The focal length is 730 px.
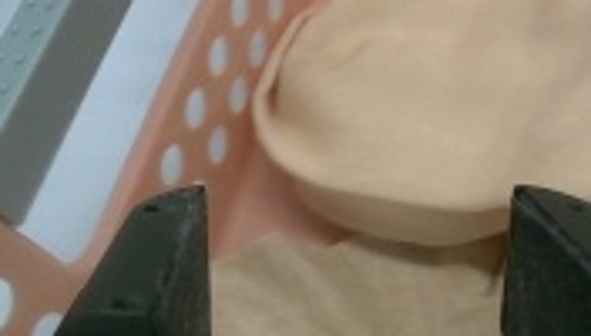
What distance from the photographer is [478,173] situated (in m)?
0.153

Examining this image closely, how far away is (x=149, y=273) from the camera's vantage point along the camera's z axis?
0.078m

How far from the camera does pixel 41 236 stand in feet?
0.670

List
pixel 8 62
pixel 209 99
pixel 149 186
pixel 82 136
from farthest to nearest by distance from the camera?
pixel 82 136, pixel 209 99, pixel 149 186, pixel 8 62

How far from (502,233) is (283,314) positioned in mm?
52

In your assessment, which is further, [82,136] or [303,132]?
[82,136]

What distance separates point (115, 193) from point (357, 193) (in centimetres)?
5.3

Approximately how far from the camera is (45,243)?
20.3cm

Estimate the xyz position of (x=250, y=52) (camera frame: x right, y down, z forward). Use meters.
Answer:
(-0.012, -0.029, 0.188)

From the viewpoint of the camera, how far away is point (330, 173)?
6.60 inches

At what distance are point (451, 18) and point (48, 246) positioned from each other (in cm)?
12.4

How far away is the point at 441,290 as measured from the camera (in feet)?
0.545

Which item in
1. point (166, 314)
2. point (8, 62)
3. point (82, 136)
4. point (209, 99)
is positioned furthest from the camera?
point (82, 136)

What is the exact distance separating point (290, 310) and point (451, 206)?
0.136 feet

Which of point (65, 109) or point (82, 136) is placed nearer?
point (65, 109)

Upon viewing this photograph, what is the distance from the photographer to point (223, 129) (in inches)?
7.07

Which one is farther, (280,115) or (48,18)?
(280,115)

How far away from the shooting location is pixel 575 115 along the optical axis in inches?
5.87

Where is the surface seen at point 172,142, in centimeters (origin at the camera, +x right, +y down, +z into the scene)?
(-2.7, -0.5, 16.0)

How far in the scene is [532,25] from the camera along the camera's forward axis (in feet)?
0.561

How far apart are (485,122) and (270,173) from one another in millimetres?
61

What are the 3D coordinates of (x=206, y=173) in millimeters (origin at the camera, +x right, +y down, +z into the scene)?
(-21, 1, 175)

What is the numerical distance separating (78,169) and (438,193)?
110 millimetres
